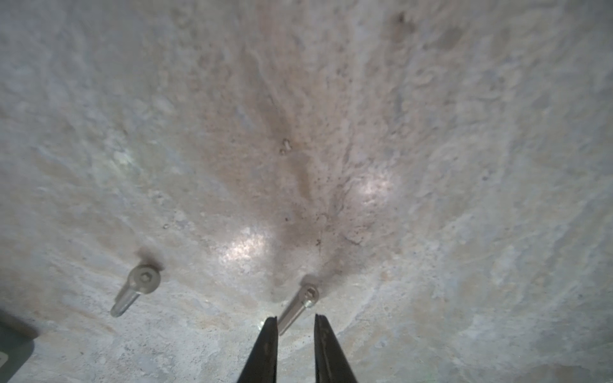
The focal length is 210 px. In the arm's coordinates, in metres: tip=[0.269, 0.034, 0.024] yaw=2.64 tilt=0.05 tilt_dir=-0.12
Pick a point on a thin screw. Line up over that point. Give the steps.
Thin screw: pixel (307, 297)
Where the gripper would land: (294, 308)
Error right in the picture ≈ 0.006 m
Error up in the picture ≈ 0.009 m
Picture right, in the arm's axes = (cos(yaw), sin(yaw)) = (cos(2.64), sin(2.64)) = (-0.877, 0.481)
Picture up, in the arm's axes = (-sin(yaw), cos(yaw)) = (-0.481, -0.877)
Move = error right * picture right + error up * picture up = 0.006 * (-0.877, 0.481) + 0.009 * (-0.481, -0.877) = (-0.010, -0.005) m
Goal = tip + move = (0.269, 0.034) + (-0.010, -0.005) = (0.259, 0.029) m
Length of the move = sqrt((-0.010)^2 + (-0.005)^2) = 0.011 m
Lined up to begin with (within 0.02 m)? 0.011 < 0.02, so yes
